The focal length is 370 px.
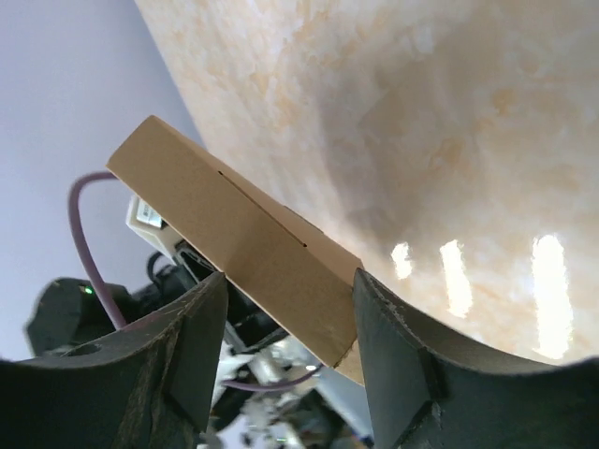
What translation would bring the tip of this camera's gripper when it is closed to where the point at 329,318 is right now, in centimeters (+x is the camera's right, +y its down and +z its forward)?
(1.6, 1.7, 0.1)

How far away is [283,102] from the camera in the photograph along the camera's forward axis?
0.36 meters

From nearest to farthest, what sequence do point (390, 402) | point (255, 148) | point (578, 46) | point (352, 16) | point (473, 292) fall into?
1. point (390, 402)
2. point (578, 46)
3. point (352, 16)
4. point (473, 292)
5. point (255, 148)

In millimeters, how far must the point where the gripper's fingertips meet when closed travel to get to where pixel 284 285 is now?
7

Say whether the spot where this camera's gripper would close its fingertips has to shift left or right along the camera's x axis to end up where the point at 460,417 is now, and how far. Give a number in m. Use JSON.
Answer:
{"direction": "right", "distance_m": 0.029}

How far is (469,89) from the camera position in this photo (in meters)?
0.20

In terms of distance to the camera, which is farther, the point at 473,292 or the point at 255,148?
the point at 255,148

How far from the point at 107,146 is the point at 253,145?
1.093 feet

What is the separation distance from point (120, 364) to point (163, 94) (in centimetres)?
71.2

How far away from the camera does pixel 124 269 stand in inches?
28.49

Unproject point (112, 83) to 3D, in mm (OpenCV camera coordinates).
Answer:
(-324, -250, 631)

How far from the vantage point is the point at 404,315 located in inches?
3.82

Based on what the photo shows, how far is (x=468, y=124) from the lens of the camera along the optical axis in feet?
0.68

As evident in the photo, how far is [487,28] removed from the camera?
0.17 metres

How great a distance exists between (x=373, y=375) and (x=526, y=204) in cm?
15.2

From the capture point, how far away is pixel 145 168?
0.17 m

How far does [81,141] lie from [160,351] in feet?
2.23

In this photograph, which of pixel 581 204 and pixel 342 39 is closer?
pixel 581 204

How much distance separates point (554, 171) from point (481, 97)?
5.2 cm

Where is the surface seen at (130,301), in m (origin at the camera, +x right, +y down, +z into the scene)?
(-0.144, 0.063, 0.312)

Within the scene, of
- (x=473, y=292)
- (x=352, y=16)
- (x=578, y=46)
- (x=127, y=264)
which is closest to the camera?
(x=578, y=46)

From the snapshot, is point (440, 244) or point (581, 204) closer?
point (581, 204)

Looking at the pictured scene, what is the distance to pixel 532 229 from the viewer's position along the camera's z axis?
20.8cm

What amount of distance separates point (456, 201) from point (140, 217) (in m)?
0.24

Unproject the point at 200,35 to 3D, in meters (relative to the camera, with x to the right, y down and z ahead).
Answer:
(-0.118, -0.231, 0.437)

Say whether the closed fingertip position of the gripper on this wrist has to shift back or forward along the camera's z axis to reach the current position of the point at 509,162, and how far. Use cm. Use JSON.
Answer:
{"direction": "forward", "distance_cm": 4.9}

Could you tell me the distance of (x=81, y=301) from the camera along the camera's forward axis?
0.27m
